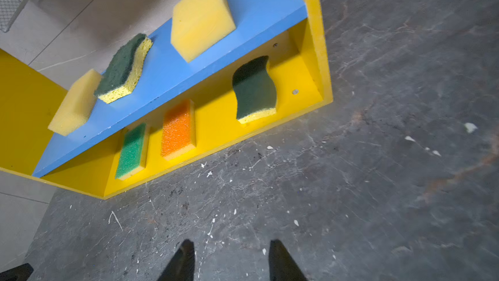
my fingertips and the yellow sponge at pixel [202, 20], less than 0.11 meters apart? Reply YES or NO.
NO
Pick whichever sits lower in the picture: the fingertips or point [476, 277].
point [476, 277]
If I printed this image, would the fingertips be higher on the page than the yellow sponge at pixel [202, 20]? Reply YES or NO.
NO
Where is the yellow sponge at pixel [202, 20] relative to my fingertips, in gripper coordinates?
0.028 meters to the left; 0.099 meters up; 0.175 meters forward
